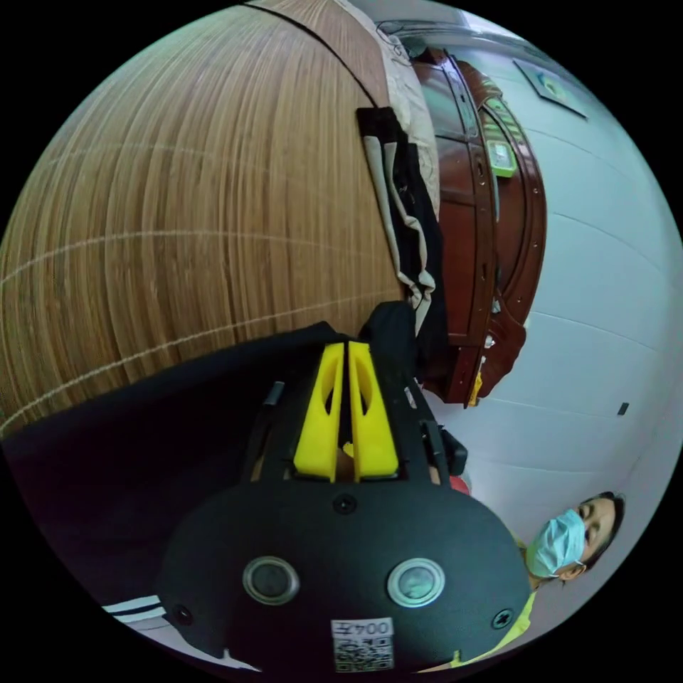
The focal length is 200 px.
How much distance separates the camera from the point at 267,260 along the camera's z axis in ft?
0.53

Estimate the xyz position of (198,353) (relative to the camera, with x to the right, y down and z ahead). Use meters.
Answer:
(-0.108, 0.004, 0.123)

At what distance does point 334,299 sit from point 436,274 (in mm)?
600

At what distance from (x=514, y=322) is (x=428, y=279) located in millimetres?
713

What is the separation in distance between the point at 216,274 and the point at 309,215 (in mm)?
129

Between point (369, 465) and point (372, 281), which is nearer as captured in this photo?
point (369, 465)

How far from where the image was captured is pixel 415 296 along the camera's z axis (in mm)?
575

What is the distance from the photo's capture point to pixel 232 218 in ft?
0.40

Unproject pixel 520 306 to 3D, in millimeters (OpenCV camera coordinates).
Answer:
(924, -217, 807)

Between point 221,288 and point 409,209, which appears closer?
point 221,288

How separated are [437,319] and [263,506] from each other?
83.8 centimetres

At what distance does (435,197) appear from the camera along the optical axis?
0.65 m

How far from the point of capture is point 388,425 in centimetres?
7.5

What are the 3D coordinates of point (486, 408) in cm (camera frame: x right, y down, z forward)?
(95.5, 41.2, 113.1)

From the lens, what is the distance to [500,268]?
0.76 meters

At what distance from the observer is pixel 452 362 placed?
0.98m

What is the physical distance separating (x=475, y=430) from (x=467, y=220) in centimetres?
134.3

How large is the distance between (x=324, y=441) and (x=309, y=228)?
216 mm

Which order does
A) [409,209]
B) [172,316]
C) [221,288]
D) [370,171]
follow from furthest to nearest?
[409,209] → [370,171] → [221,288] → [172,316]

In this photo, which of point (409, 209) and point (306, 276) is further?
point (409, 209)

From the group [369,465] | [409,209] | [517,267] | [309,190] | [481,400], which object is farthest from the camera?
[481,400]

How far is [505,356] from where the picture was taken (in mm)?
923

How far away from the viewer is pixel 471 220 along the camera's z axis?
0.68 metres
